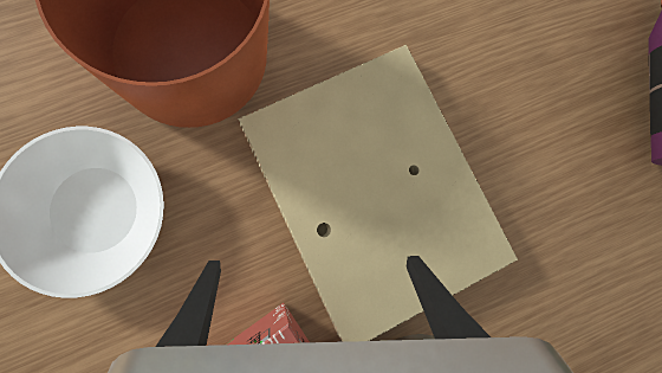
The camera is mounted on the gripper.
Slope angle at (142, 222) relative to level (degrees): 43
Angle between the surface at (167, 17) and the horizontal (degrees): 0
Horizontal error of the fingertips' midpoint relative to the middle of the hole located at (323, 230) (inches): 0.6
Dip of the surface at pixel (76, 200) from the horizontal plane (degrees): 0
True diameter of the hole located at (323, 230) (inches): 0.3
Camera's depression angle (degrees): 80
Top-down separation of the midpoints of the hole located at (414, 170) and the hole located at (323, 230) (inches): 2.3
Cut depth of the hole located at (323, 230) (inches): 0.5
